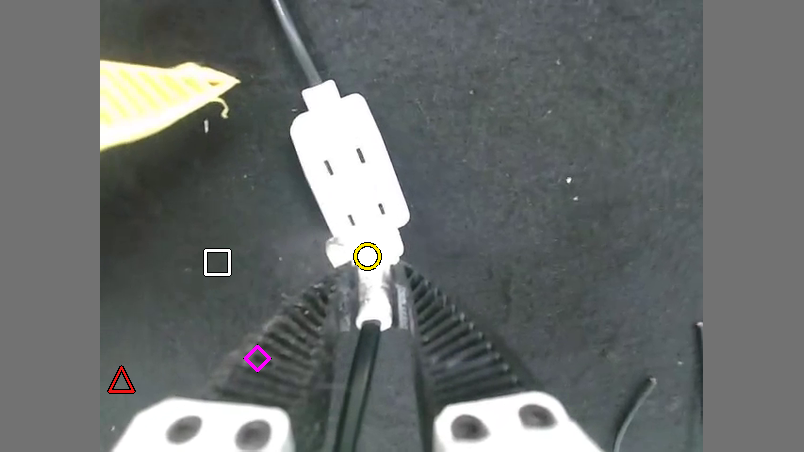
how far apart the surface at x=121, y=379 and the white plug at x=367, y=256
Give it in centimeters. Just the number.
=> 14.3
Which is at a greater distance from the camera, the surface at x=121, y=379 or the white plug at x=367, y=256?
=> surface at x=121, y=379
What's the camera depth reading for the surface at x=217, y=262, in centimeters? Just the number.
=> 17.7
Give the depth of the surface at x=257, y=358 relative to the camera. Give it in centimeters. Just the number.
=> 9.1
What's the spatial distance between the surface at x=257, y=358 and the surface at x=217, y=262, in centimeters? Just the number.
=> 9.8
